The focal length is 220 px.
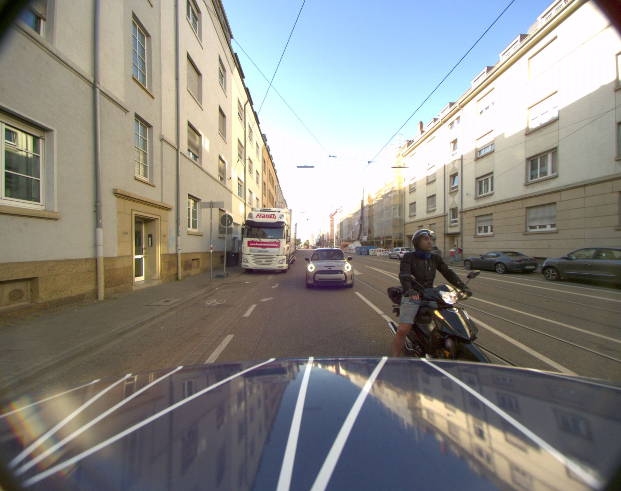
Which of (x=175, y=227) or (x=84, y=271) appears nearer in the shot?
(x=84, y=271)

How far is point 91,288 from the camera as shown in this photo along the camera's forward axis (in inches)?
213

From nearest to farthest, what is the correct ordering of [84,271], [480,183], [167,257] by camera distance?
[84,271] → [167,257] → [480,183]

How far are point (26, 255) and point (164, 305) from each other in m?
2.65

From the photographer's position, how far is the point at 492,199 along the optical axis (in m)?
16.9

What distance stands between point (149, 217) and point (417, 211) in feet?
92.4

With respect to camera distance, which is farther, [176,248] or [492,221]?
[492,221]

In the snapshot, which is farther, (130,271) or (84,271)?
(130,271)

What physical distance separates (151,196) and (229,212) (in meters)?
7.95

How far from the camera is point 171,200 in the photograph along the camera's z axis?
28.8 ft

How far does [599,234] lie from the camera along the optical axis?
426 inches

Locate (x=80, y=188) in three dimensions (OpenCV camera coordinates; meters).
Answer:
(-5.50, -1.41, 5.19)

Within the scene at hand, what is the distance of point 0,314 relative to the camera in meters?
3.90

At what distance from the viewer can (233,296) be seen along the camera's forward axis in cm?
719

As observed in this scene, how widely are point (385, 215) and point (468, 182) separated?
1478cm

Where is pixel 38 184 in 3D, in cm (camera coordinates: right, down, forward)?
(-564, -132, 450)

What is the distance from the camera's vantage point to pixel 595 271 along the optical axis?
8167 mm

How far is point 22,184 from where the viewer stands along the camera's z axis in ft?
13.9

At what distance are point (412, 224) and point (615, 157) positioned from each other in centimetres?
1887

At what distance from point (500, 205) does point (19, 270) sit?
23205 mm

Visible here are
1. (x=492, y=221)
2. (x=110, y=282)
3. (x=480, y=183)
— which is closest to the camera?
(x=110, y=282)

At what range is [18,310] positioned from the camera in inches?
164

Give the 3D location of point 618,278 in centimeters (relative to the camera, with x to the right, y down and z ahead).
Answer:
(1066, 105, 757)
